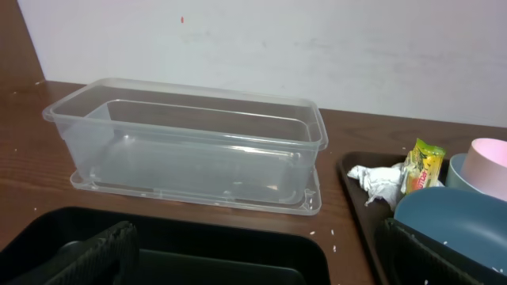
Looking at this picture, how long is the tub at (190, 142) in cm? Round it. 30
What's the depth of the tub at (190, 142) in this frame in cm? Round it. 29
